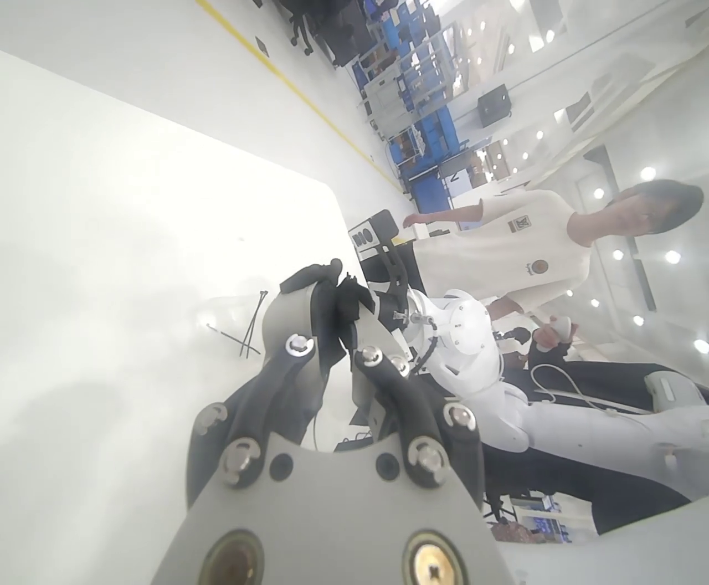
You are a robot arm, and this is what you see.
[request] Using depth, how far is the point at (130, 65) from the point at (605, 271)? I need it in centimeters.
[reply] 660.1cm
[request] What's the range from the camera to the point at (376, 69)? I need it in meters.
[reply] 4.346m
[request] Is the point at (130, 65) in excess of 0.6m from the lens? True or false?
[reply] true
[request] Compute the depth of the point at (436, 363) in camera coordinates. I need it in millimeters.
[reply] 349mm
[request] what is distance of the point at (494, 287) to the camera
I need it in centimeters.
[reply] 101.5cm
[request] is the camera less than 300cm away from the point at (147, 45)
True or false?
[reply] true
